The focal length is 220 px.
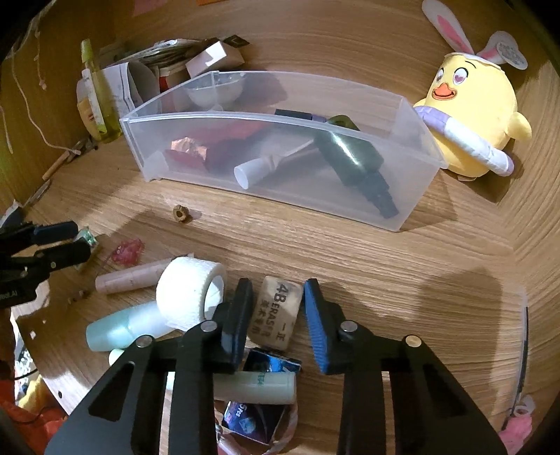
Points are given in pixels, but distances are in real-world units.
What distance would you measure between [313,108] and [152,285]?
0.844ft

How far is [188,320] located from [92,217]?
7.35 inches

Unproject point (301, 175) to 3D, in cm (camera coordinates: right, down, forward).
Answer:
(1.8, -3.9, 14.6)

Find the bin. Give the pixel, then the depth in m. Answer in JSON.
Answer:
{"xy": [413, 126], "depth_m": 0.150}

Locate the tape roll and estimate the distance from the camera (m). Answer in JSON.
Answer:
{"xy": [189, 294], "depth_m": 0.090}

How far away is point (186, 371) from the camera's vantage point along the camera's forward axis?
0.052 m

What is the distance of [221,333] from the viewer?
0.075 metres

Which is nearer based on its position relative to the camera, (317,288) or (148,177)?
(317,288)

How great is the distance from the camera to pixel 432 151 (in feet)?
0.362

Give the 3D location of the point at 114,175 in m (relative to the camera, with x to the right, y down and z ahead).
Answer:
(-0.210, -0.074, 0.216)

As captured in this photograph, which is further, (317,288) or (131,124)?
(131,124)

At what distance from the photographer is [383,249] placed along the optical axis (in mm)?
148

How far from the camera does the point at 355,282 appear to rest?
0.435 feet

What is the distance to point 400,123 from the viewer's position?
187 mm

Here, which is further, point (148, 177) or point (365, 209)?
point (148, 177)

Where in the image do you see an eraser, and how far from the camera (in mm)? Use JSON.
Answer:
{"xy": [278, 315], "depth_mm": 106}

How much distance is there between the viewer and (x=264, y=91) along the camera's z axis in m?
0.237

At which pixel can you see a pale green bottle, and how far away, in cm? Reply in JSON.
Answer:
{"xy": [122, 331], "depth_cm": 9.5}

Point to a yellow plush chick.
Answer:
(476, 116)

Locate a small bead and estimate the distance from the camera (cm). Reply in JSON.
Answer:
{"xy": [181, 212], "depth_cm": 16.5}

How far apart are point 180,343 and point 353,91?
27.7cm

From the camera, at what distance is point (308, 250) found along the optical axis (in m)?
0.148

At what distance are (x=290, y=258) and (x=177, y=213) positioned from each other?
97 millimetres
